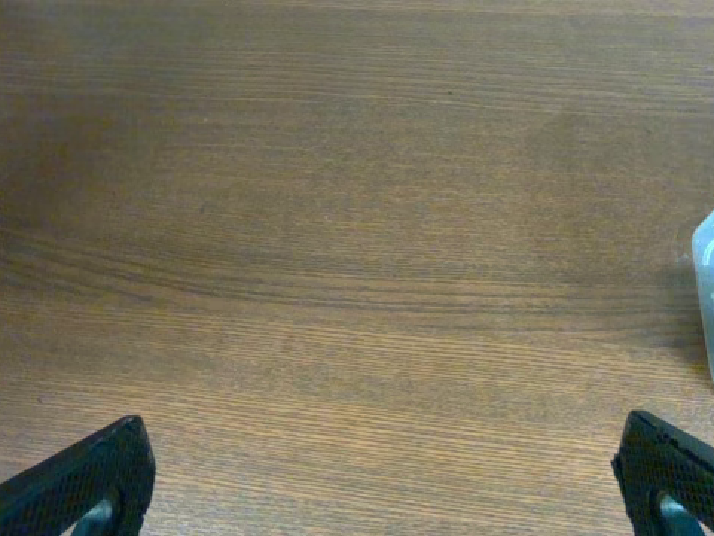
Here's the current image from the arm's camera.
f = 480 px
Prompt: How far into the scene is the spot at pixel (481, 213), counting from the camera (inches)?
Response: 12.7

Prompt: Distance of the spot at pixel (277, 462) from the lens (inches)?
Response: 10.8

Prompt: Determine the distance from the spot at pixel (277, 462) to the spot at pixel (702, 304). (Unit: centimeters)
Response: 26.6

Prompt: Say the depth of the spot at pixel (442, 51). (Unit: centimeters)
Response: 39.3

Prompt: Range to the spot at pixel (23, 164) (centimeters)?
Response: 39.5

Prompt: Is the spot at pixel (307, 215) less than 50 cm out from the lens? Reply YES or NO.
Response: YES

